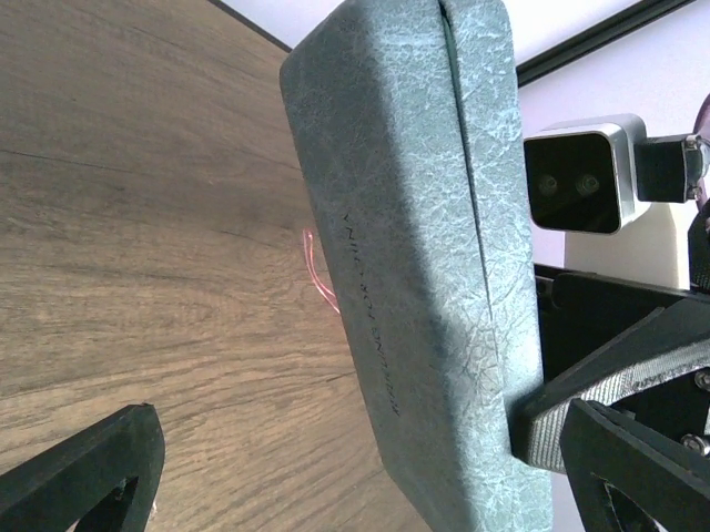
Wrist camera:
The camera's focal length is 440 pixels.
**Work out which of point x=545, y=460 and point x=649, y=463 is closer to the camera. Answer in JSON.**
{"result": "point x=649, y=463"}

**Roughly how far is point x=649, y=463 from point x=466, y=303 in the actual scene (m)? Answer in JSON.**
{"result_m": 0.046}

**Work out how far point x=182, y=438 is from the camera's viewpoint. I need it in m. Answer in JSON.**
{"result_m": 0.283}

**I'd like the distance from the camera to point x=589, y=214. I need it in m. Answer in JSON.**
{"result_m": 0.169}

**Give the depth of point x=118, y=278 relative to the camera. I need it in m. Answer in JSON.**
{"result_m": 0.279}

